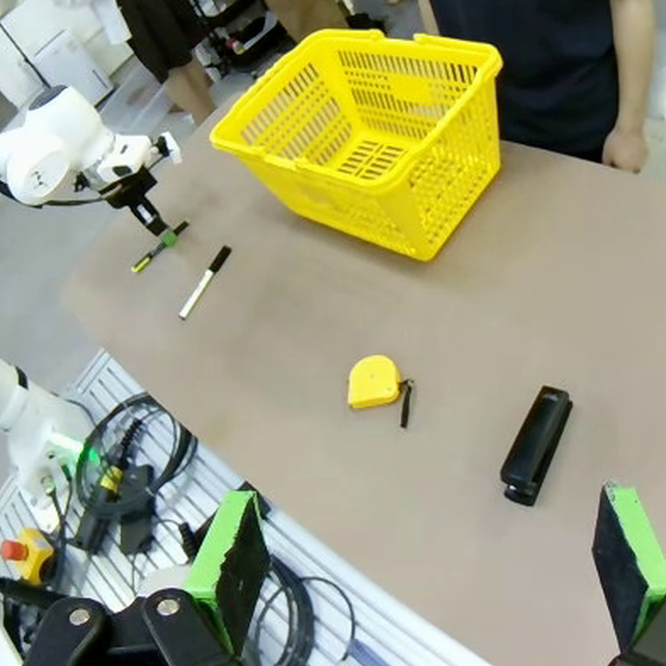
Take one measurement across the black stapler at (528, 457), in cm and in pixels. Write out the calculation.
Actual size: about 11.9 cm
Opposite edges: (512, 500), (556, 390)
Apparent size = sqrt((556 - 512)^2 + (500 - 390)^2) = 118 px
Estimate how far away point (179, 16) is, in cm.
218.6
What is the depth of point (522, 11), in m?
0.838
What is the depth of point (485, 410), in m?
0.665
